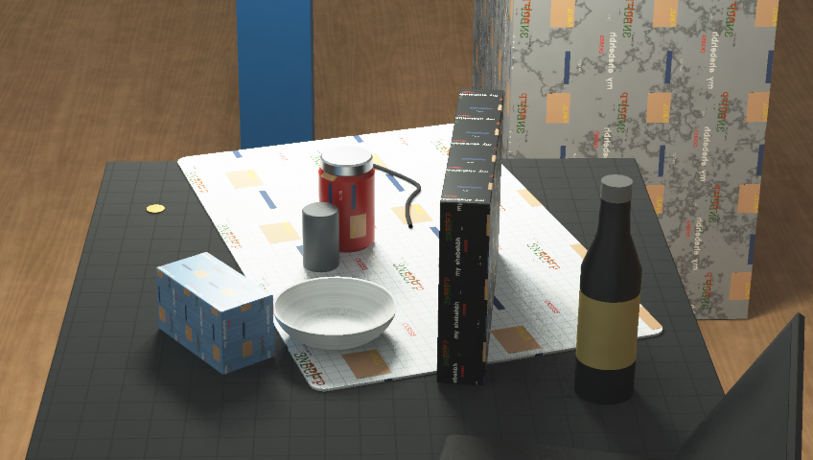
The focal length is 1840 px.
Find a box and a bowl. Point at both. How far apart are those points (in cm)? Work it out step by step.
Box: pixel (216, 312), depth ≈ 185.5 cm
Bowl: pixel (335, 311), depth ≈ 198.5 cm
Gap across the image ≈ 11.5 cm
Depth gap = 198.5 - 185.5 = 13.0 cm
Total distance = √(gap across the image² + depth gap²) = √(11.5² + 13.0²) = 17.4 cm
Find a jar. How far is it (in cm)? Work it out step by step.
Pixel: (350, 194)
Edges: (346, 146), (346, 251)
Size in pixels = 251 - 146 = 105 px
Actual size ≈ 12.2 cm
Depth = focal length · actual size / size in pixels = 1840 · 12.2 / 105 = 213.8 cm
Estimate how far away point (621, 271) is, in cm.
177.3
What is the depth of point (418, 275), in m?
2.081
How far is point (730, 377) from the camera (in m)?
3.180
